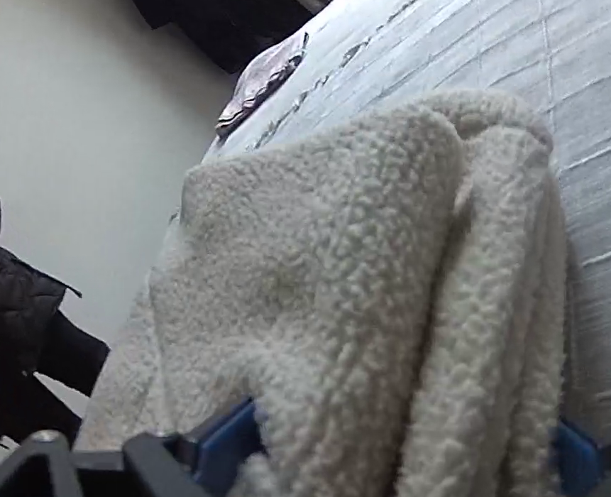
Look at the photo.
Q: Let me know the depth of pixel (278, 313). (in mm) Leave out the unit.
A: 156
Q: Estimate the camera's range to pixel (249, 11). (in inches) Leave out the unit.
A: 90.0
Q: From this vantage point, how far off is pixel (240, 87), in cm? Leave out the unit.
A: 152.0
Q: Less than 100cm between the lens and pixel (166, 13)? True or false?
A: false
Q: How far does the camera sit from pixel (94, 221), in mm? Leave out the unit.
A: 1875
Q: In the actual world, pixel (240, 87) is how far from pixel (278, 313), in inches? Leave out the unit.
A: 57.6
